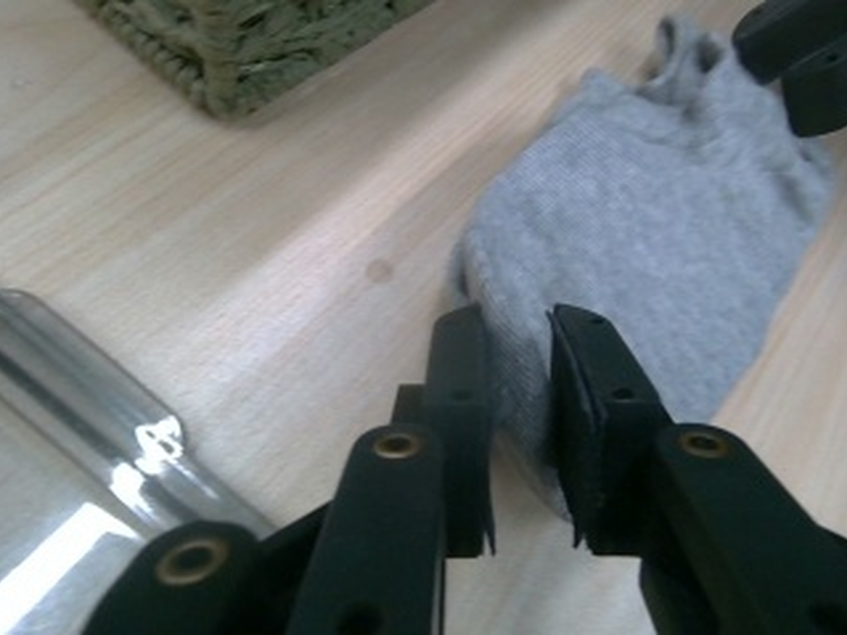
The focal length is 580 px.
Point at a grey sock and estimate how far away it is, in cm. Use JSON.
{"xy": [647, 218], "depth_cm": 15.2}
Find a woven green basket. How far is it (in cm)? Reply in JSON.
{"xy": [234, 48], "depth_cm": 11.5}
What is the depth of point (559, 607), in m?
0.12
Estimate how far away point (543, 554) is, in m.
0.12
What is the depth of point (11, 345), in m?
0.10
